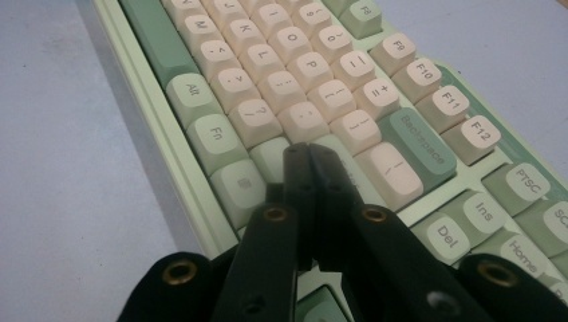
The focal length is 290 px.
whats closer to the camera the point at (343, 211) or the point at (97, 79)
The point at (343, 211).
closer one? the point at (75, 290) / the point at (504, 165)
The point at (75, 290).
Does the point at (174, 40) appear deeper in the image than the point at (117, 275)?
Yes.
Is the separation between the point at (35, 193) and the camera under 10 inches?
Yes.
